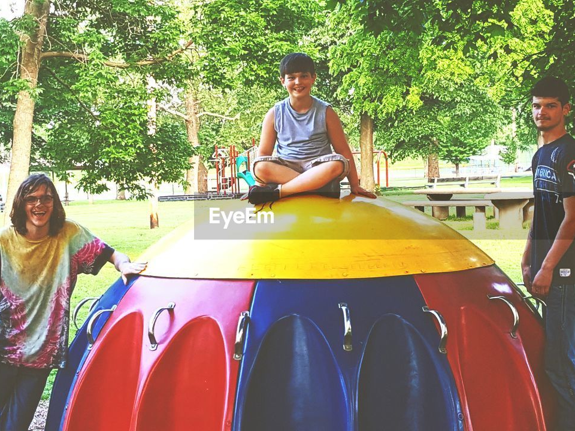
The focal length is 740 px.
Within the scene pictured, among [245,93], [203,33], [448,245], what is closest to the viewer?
[448,245]

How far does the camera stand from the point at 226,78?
677 inches

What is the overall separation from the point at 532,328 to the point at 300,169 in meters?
1.48

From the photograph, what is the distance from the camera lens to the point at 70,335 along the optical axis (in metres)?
9.32

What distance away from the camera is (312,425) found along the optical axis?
3.21 metres

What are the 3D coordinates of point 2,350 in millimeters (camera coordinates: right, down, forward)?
(-1471, 697, 3846)

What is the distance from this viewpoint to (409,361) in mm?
3333

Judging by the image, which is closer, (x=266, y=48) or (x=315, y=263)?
(x=315, y=263)

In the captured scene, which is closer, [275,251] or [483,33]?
[275,251]

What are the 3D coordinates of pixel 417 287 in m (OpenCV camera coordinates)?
(0.61, 0.34, 3.44)

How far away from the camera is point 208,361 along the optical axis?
3.31 metres

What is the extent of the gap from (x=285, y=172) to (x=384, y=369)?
3.90ft

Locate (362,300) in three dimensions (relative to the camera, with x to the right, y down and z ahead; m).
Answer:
(0.34, 0.39, 3.33)

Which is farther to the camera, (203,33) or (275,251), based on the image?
(203,33)

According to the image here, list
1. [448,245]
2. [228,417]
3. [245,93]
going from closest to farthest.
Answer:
1. [228,417]
2. [448,245]
3. [245,93]

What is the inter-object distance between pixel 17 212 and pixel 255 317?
4.69 feet

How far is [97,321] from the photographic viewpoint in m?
3.81

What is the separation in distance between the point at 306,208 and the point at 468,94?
93.1ft

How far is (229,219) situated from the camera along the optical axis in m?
3.94

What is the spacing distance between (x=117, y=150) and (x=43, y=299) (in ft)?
37.1

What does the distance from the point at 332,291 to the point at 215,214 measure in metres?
0.94

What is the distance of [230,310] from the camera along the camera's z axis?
3365mm

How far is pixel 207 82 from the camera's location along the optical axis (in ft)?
55.6
